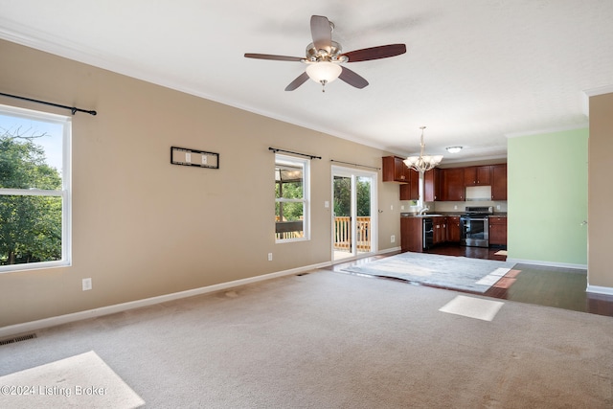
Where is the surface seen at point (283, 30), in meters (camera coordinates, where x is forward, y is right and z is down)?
(2.71, -0.19, -1.49)

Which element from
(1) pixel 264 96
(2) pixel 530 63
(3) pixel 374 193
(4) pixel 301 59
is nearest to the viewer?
(4) pixel 301 59

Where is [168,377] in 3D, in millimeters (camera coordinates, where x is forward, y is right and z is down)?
(2080, -909, 1138)

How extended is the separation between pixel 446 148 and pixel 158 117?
6273 millimetres

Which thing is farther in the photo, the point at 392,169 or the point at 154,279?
the point at 392,169

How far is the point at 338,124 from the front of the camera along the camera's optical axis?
5695 millimetres

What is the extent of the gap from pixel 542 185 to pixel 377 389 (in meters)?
5.81

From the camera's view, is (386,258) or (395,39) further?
(386,258)

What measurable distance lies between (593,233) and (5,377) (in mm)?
6119

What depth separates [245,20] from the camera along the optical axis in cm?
258

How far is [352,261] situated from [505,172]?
5417 mm

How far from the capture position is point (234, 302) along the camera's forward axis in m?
3.70

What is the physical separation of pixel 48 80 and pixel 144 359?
2683mm

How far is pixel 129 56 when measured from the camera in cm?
317

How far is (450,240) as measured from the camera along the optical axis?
374 inches

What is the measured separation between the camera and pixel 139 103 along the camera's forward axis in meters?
3.57

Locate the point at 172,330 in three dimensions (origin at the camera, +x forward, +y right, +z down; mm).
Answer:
(2855, -1205, 1140)

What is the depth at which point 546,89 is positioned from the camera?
4.01 meters

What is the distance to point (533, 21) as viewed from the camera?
254cm

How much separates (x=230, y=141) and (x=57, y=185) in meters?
2.05

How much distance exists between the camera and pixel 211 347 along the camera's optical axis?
2529 millimetres

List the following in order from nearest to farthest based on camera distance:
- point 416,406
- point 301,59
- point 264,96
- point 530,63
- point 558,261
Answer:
point 416,406 < point 301,59 < point 530,63 < point 264,96 < point 558,261

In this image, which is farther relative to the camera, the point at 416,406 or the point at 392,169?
the point at 392,169
